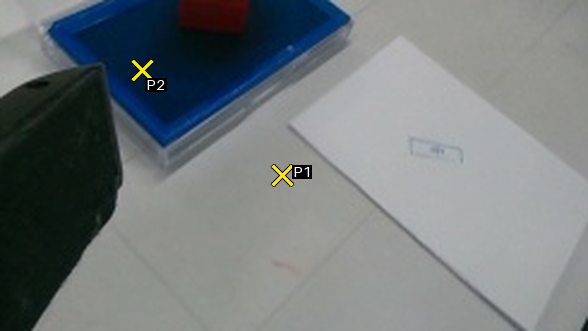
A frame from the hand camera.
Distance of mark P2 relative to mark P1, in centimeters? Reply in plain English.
About 8.1 cm apart.
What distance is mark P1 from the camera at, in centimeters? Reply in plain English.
Approximately 24.7 cm.
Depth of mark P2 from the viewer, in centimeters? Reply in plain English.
24.5 cm from the camera.
